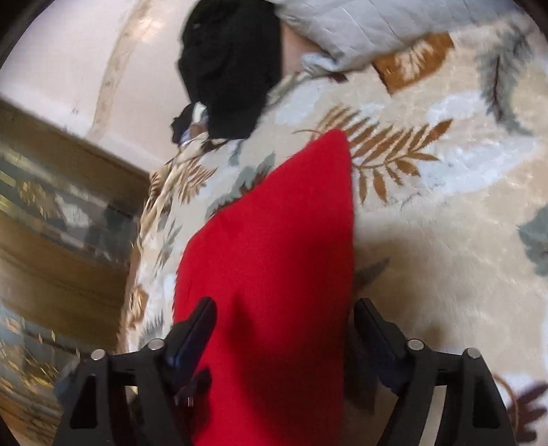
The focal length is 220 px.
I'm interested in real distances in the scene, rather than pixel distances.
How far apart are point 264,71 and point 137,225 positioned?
3.535ft

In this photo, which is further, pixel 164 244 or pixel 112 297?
pixel 112 297

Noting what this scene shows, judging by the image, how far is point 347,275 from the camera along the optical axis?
0.450 feet

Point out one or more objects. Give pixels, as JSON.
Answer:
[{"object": "wooden cabinet", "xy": [45, 219]}, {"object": "red garment", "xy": [271, 255]}]

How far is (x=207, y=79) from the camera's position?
0.400 m

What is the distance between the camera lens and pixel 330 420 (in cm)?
8.7

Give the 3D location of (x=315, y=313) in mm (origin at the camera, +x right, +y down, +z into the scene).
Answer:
(25, 54, 124)

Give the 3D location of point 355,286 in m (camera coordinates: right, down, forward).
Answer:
(0.057, 0.044, 0.143)

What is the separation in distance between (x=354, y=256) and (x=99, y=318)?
118.8 cm

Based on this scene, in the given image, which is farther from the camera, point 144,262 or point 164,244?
point 144,262

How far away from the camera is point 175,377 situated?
6.1 centimetres

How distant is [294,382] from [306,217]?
0.371ft

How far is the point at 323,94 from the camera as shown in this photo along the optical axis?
0.274 metres

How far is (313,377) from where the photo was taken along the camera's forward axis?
0.104m

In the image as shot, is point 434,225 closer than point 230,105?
Yes

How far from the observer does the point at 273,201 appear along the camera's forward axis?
0.610 ft

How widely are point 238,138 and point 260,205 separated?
0.268m

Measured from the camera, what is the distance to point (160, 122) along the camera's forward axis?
0.909m
